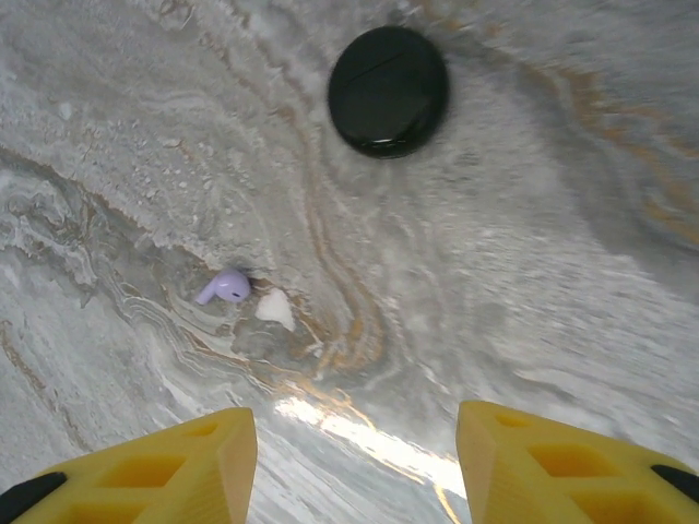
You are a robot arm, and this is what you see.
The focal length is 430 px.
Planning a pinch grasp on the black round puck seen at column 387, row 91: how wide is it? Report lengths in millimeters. 47 mm
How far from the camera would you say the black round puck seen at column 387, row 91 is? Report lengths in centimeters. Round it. 16 cm
